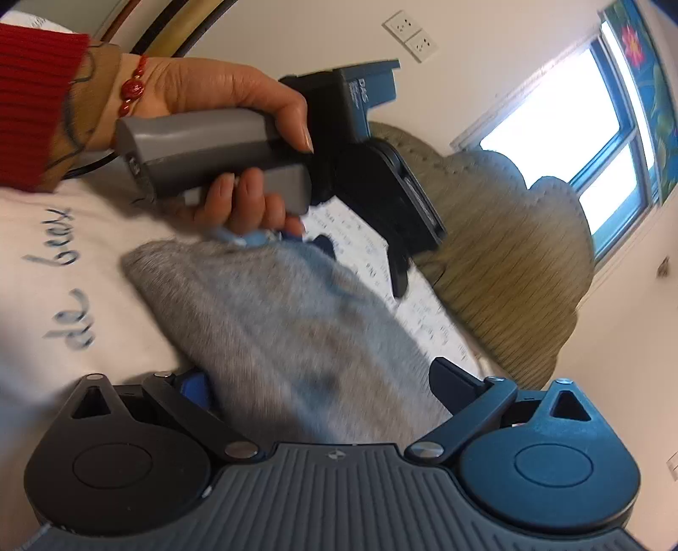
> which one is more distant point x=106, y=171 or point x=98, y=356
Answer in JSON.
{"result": "point x=106, y=171"}
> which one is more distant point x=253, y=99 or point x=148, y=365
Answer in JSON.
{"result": "point x=253, y=99"}
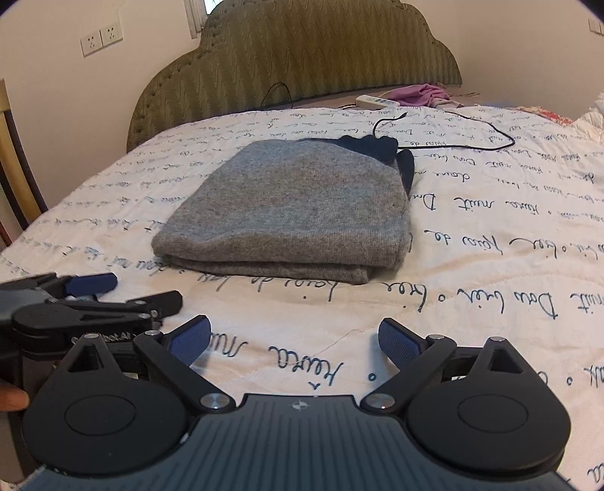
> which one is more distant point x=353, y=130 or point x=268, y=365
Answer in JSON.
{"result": "point x=353, y=130"}
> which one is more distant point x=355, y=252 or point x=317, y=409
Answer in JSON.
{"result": "point x=355, y=252"}
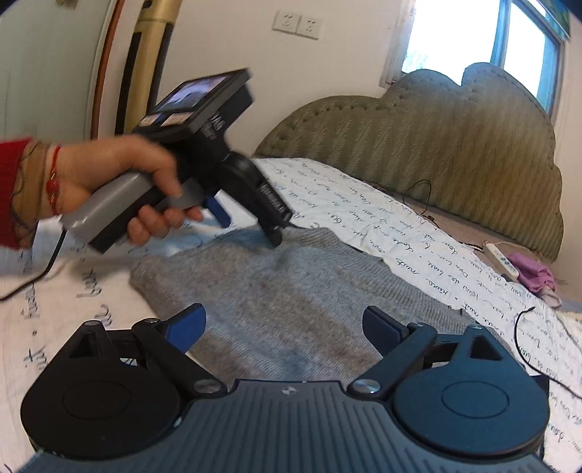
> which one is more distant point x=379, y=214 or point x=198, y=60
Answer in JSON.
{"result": "point x=198, y=60"}
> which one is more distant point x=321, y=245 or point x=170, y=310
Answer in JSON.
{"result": "point x=321, y=245"}
